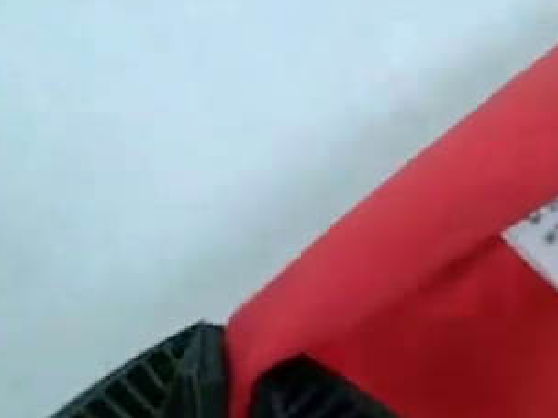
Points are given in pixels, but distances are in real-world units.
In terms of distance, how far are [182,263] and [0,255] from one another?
5.1 cm

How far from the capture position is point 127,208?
19.3 centimetres

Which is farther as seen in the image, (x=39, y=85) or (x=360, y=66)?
(x=39, y=85)

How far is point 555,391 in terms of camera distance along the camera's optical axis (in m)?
0.149

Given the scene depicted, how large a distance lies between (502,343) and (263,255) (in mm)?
54

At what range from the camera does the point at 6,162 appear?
0.682ft

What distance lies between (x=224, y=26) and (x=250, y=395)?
0.325 feet

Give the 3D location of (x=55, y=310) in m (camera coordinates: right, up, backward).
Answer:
(-0.053, -0.024, -0.195)

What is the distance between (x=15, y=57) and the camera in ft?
0.698

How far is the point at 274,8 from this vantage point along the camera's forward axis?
0.619 ft

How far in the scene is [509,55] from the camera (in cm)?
16.7

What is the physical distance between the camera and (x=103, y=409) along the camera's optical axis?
0.351ft

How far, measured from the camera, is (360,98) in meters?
0.177

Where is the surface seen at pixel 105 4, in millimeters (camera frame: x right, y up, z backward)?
(-43, 50, -206)

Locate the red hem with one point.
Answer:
(274, 327)

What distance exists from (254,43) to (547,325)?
89 millimetres

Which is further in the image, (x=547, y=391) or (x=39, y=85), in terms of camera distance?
(x=39, y=85)

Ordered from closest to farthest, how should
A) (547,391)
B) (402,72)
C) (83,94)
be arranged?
(547,391), (402,72), (83,94)
